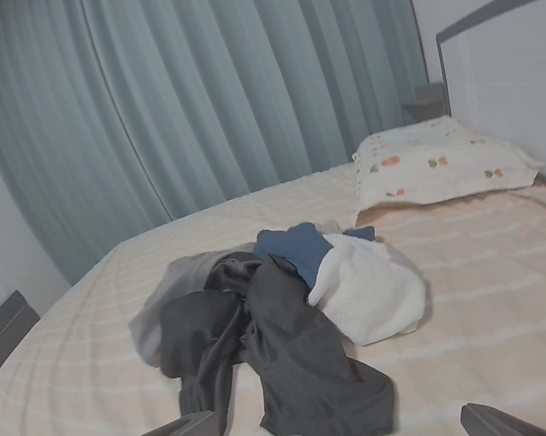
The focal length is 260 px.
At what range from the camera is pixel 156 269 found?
86.6 cm

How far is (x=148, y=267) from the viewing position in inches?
36.29

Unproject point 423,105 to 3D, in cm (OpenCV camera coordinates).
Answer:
(65.5, -55.2, 108.8)

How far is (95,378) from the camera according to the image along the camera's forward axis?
0.45 m

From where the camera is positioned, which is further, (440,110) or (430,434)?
(440,110)

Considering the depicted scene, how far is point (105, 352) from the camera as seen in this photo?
0.52m

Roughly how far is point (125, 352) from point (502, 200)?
33.85 inches

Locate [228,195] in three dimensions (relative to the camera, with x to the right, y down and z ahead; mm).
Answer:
(-274, -138, 1685)

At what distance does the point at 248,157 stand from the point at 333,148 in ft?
1.57

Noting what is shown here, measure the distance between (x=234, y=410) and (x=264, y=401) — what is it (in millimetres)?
49

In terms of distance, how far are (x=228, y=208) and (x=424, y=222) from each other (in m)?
0.88

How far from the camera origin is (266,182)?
5.252 feet

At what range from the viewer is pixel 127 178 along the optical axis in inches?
69.60

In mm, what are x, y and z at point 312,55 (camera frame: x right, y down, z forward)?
(166, -840, 1289)

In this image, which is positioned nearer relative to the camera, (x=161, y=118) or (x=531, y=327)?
(x=531, y=327)

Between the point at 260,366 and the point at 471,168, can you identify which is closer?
the point at 260,366

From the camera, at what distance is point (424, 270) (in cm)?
35.3

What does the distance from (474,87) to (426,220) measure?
1.884 ft

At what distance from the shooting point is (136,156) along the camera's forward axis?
1.69 meters

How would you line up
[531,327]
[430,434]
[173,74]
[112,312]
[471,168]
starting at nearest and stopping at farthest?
1. [430,434]
2. [531,327]
3. [471,168]
4. [112,312]
5. [173,74]

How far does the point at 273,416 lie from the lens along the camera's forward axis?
9.01 inches

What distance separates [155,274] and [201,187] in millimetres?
945

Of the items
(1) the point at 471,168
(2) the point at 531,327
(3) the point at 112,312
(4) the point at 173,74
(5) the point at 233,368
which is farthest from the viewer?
(4) the point at 173,74
